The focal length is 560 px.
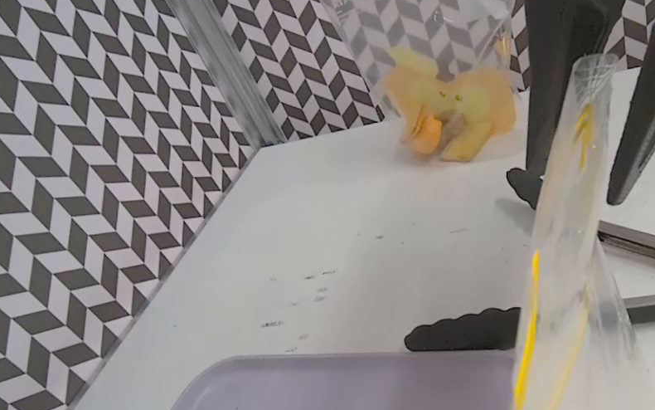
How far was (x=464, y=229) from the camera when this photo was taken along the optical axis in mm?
448

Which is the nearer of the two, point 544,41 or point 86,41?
point 544,41

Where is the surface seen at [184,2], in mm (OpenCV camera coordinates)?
(-156, -217, 747)

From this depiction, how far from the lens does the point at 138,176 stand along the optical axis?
0.652 metres

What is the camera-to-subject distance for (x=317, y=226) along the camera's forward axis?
1.822 ft

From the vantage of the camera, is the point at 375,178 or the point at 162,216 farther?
the point at 162,216

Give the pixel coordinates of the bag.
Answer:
(560,266)

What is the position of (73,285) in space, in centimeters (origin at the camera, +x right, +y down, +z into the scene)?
(-22.3, 7.5, 57.2)

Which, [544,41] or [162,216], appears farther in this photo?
[162,216]

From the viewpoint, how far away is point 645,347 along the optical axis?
0.286m

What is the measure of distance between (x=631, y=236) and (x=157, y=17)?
0.573 meters

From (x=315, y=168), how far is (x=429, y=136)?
15.6 cm

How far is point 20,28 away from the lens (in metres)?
0.580

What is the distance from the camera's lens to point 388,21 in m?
0.512

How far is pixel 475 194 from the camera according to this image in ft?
1.570

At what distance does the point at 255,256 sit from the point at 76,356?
0.177 m

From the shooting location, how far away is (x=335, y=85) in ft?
2.578

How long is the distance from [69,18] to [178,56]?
12.9cm
